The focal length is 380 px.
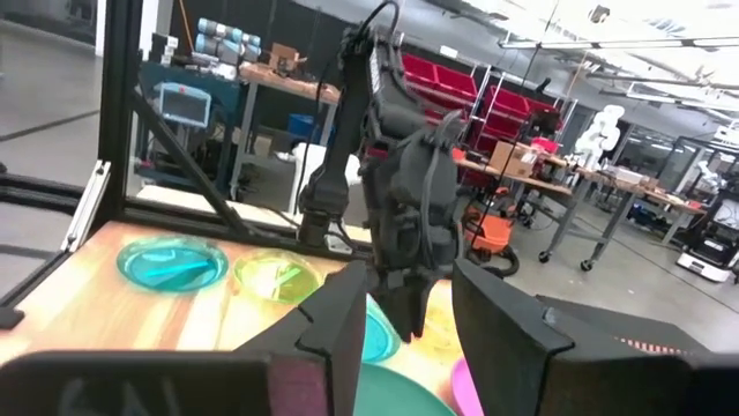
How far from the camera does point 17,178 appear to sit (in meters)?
0.647

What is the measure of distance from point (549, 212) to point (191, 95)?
3.493 meters

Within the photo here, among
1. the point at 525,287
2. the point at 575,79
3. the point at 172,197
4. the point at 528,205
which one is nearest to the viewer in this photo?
the point at 172,197

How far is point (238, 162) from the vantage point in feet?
8.845

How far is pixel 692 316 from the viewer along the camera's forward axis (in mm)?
3389

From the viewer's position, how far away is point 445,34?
494.4 centimetres

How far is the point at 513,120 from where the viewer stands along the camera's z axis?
177.54 inches

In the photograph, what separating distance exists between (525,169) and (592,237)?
103.1cm

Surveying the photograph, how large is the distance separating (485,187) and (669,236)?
394.6 cm

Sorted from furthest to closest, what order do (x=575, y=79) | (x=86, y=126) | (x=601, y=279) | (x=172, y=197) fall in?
(x=575, y=79)
(x=601, y=279)
(x=86, y=126)
(x=172, y=197)

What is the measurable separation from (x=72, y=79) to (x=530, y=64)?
5.592 metres

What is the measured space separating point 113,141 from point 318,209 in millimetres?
349

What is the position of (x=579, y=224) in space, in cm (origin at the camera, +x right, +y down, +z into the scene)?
(234.8, 16.2, 422.2)

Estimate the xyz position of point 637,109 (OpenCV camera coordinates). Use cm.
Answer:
(370.0, -140.4, 516.4)

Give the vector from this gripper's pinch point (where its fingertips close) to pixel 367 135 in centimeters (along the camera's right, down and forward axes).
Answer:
(-1.5, -10.4, 32.0)

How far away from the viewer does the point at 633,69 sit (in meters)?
4.966

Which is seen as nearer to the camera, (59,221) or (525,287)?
(59,221)

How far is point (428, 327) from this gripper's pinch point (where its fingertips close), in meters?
0.567

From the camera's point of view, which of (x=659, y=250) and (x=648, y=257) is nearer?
(x=648, y=257)

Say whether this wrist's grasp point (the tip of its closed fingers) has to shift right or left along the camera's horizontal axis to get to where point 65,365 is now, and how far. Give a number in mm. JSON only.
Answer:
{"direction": "left", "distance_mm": 39}

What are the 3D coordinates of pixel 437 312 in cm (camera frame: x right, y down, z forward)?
(12.1, 18.7, 68.9)

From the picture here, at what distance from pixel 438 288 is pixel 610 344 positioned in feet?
2.411

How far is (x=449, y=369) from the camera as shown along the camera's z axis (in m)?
0.556

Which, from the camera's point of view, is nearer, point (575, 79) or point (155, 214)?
point (155, 214)

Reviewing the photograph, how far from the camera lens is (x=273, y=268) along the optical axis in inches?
25.84

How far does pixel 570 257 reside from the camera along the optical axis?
3904 millimetres

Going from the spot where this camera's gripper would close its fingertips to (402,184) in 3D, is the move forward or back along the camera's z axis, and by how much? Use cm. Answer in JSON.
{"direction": "forward", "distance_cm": 24.7}
